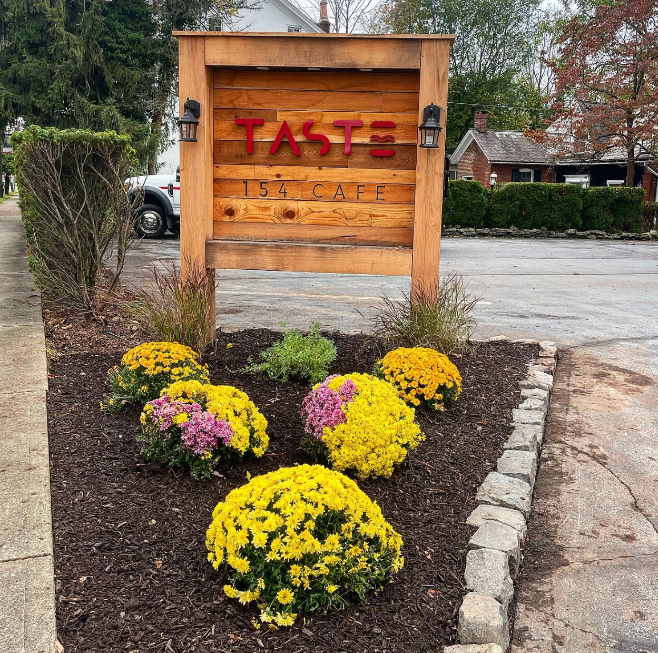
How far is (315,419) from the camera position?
3301 millimetres

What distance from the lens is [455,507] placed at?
298 centimetres

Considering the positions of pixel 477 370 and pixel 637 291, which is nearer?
pixel 477 370

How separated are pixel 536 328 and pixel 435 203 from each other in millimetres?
2634

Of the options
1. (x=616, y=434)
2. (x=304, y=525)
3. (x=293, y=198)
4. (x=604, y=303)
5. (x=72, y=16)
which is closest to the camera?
(x=304, y=525)

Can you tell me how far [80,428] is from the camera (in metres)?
3.60

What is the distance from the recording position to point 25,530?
99.9 inches

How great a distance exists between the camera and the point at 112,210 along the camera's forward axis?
6.18m

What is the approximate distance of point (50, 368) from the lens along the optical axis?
466 centimetres

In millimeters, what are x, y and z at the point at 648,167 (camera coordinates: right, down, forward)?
(13715, -6812, 27891)

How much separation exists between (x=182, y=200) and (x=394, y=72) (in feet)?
6.39

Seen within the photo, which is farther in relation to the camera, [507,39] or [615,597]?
[507,39]

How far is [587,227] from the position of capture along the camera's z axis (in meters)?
25.7

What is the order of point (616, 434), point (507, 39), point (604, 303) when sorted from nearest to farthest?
point (616, 434), point (604, 303), point (507, 39)

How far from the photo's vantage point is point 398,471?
330 centimetres

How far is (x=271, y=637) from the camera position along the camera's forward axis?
206 centimetres

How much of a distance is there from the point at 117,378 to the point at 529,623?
2673 mm

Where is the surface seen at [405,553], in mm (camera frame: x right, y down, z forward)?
(300, 890, 2551)

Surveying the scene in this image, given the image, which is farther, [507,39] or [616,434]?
[507,39]

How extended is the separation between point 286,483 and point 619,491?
207 centimetres

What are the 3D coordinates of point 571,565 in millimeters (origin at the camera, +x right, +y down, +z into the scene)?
(1040, 1022, 2781)

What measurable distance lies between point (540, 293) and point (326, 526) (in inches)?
325

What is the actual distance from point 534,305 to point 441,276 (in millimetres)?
2646
